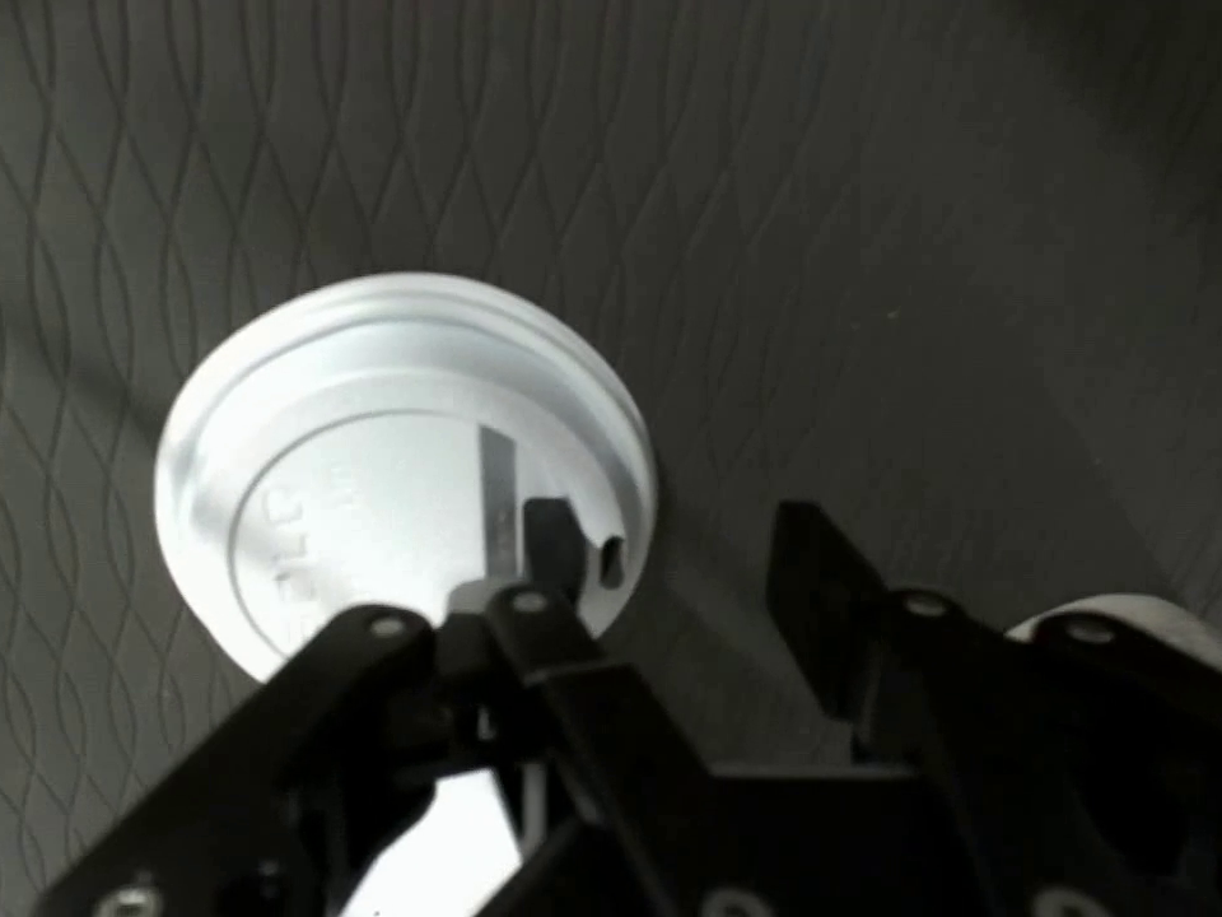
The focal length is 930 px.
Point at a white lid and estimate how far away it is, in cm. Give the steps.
Position in the image: (392, 484)
Edges: (154, 500), (647, 434)
Span in the image = √((647 − 154)² + (500 − 434)²) = 497 px
Physical span ≈ 8.6 cm
Distance = focal length × physical span / span in the image = 930 × 8.6 / 497 = 16.1 cm
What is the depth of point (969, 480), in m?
0.183
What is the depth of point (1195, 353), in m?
0.172
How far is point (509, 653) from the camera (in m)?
0.114
